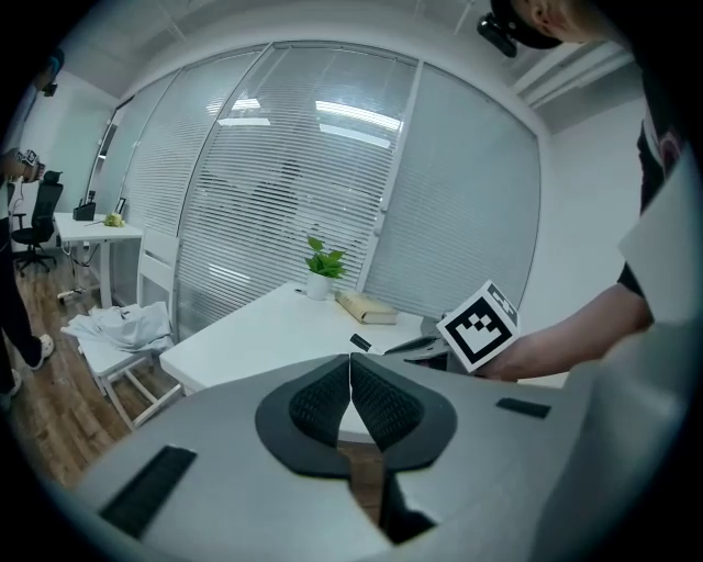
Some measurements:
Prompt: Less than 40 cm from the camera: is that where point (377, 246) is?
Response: No.

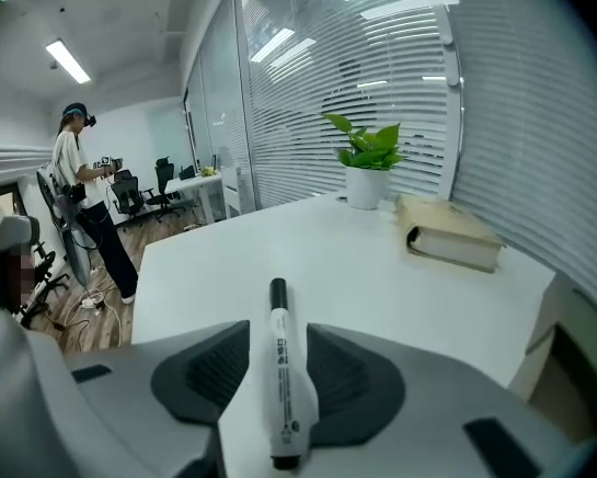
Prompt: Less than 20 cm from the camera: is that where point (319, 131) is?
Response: No.

